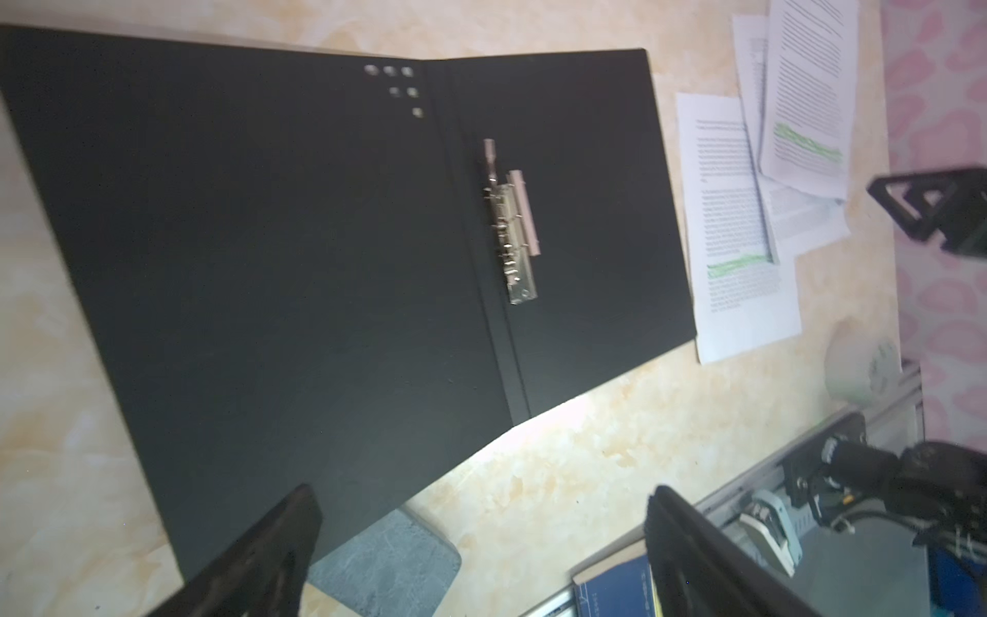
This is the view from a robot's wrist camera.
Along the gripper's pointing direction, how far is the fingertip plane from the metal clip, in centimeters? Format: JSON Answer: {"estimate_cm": 25}
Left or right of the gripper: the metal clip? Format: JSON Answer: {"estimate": "right"}
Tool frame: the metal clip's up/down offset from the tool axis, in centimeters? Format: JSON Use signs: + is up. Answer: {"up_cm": 3}
